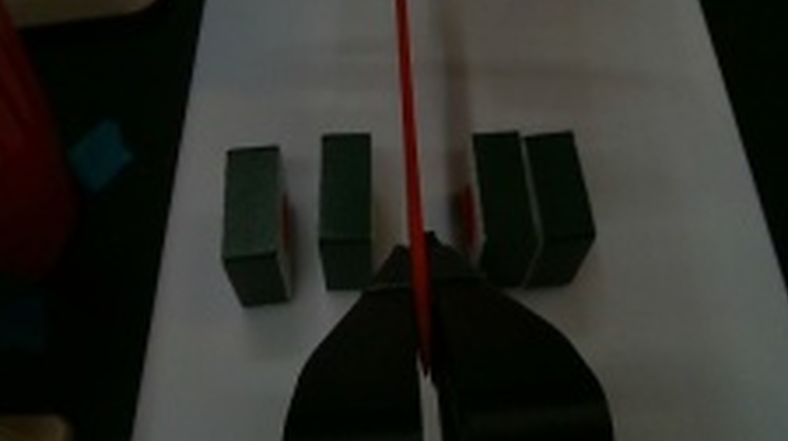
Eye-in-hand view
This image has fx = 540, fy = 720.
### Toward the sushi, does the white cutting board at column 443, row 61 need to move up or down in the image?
down

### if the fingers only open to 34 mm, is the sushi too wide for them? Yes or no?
no

